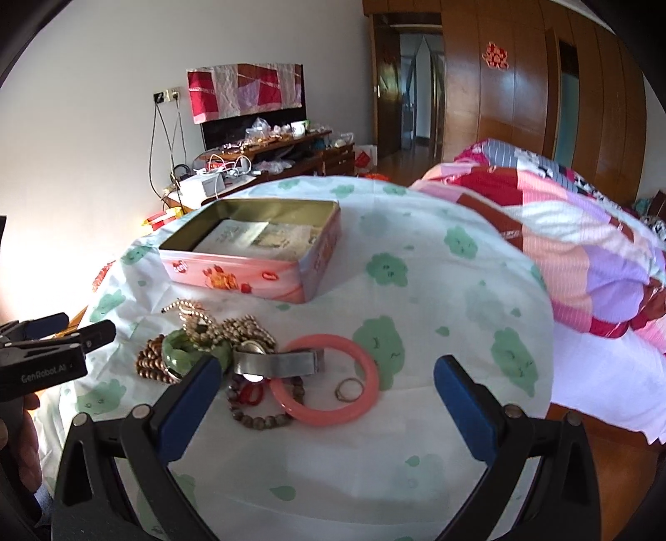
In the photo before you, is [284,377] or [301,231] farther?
[301,231]

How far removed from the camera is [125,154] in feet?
3.10

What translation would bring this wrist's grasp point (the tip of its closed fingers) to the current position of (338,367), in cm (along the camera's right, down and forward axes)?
(0.9, 2.8, 5.9)

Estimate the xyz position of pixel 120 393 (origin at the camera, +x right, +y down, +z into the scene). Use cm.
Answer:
(-17.8, 9.6, 15.3)

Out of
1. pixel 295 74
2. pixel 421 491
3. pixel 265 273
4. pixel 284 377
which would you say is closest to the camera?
pixel 421 491

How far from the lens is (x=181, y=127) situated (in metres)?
1.14

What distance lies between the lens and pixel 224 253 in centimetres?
32.2

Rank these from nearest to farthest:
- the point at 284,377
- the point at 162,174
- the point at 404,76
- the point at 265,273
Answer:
the point at 284,377 → the point at 265,273 → the point at 162,174 → the point at 404,76

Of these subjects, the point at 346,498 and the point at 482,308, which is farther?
the point at 482,308

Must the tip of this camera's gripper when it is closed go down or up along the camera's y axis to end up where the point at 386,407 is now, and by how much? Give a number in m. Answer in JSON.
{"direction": "down", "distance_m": 0.047}

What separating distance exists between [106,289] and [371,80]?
10.981ft

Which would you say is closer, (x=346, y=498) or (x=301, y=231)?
(x=346, y=498)

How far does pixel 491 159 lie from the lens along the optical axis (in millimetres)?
918

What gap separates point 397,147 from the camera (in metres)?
3.40

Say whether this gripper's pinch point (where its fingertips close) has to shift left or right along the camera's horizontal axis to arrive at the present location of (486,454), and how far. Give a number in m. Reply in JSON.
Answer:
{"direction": "right", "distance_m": 0.049}

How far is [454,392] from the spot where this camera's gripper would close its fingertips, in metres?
0.07

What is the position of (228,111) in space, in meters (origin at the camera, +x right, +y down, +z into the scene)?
(-0.580, -1.034, 1.199)

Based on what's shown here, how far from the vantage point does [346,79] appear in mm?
2014

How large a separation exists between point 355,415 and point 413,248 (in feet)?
0.72

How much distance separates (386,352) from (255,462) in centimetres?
12.8

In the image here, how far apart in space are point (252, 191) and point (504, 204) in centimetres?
65.3

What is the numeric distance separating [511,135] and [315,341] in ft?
10.02

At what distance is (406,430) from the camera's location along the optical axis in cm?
13.7

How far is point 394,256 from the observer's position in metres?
0.29

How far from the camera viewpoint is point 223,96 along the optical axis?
1.11 m

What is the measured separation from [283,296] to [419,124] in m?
5.19

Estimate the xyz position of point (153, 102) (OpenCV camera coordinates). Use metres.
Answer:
(-0.978, -1.030, 0.921)
